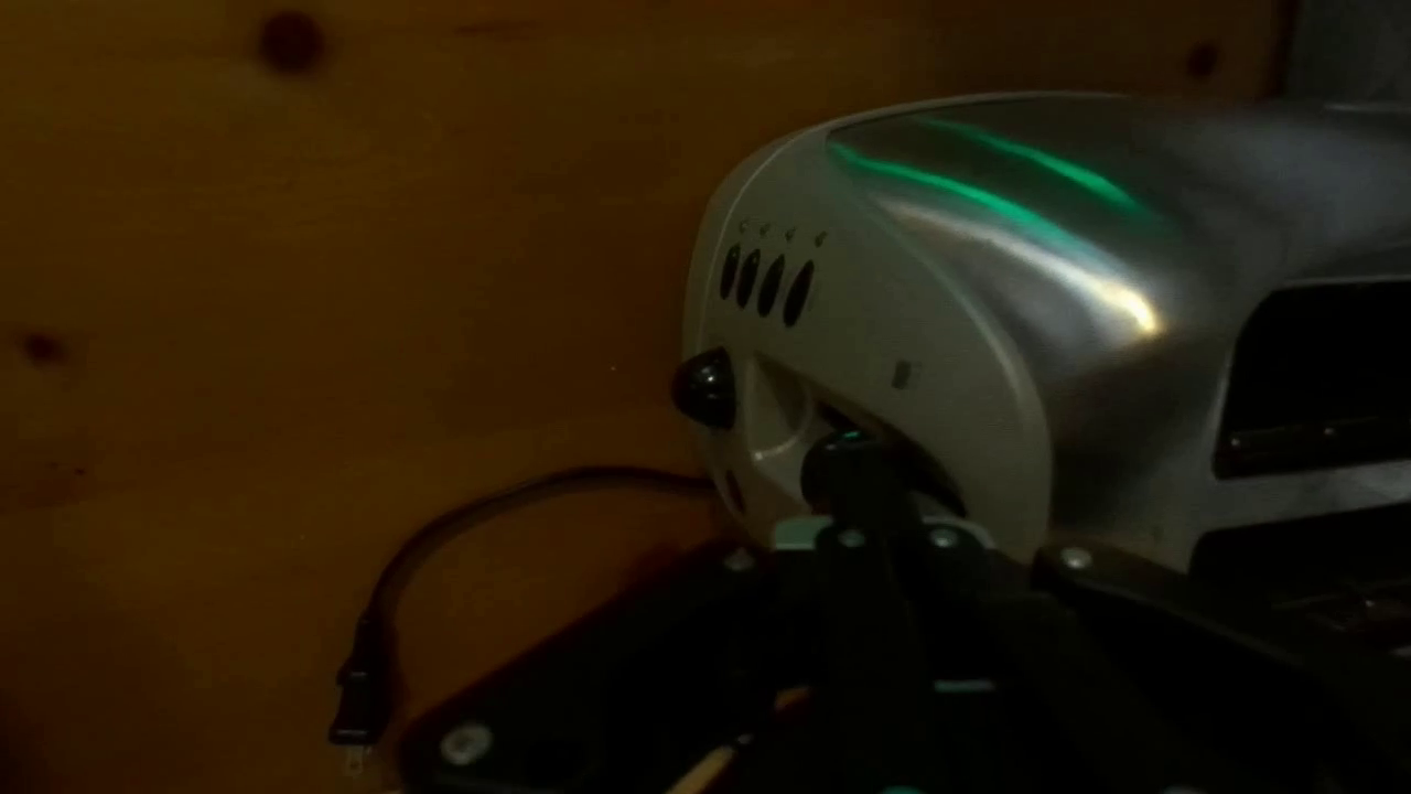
gripper aperture needed for the black knob near (706, 388)? No need to be exact. Spell it out.
two centimetres

How much distance lies between the black knob near (706, 388) and the black lever near (826, 469), point to point? No need to be exact. Spell it out.
nine centimetres

